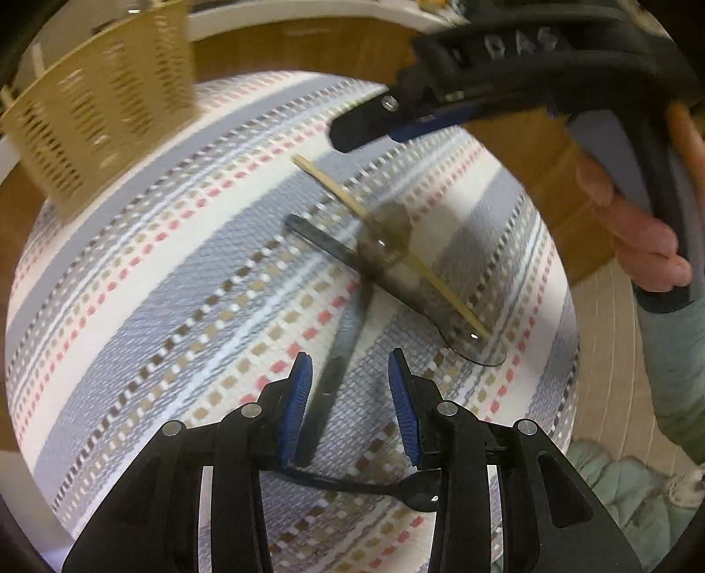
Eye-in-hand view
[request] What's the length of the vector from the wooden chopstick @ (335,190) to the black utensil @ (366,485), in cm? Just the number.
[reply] 19.2
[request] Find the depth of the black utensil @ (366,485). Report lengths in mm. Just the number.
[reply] 116
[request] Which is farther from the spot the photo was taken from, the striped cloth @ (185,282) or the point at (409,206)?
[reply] point at (409,206)
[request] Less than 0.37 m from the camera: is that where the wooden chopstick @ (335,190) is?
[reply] yes
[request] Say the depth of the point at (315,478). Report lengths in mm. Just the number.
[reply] 115
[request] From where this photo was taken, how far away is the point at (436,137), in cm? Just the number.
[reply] 24.7
